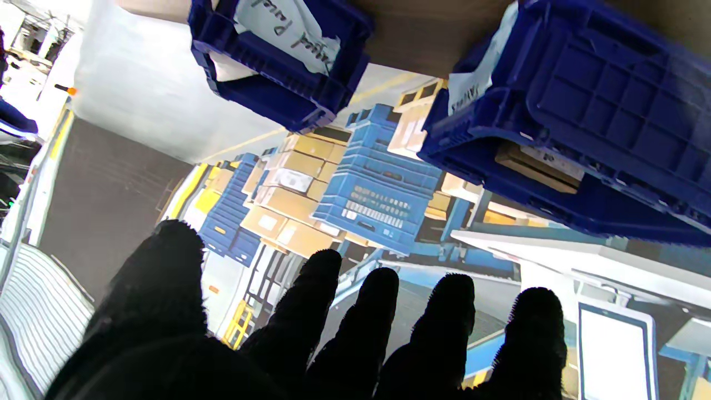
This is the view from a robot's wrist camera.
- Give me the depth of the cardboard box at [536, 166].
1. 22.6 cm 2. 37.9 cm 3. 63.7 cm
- 2. 37.9 cm
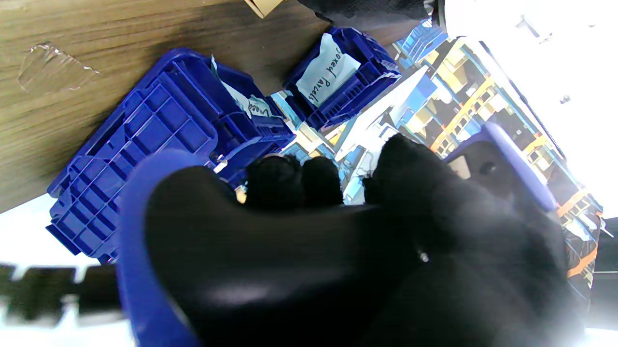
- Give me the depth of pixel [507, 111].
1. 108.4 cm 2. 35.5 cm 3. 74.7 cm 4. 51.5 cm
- 1. 108.4 cm
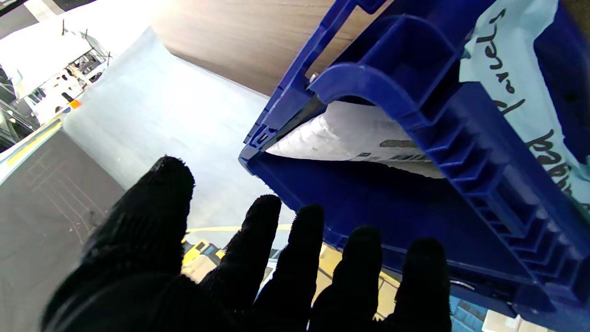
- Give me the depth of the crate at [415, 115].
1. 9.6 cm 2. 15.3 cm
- 1. 9.6 cm
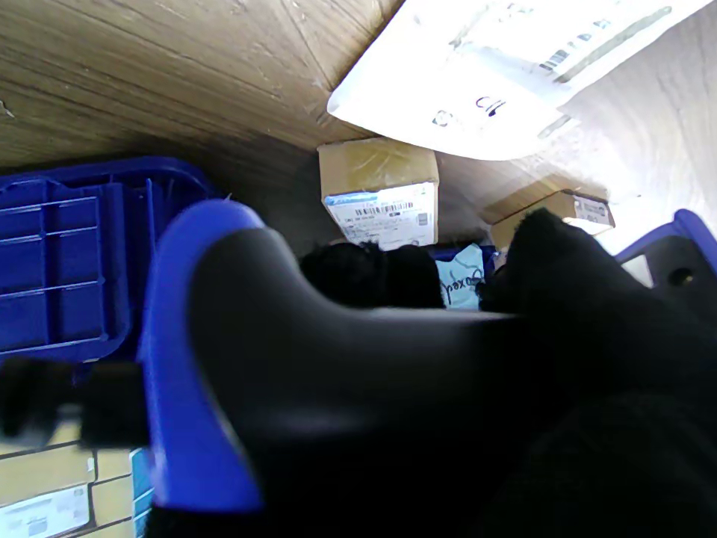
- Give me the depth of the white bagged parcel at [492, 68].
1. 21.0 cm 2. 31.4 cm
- 1. 21.0 cm
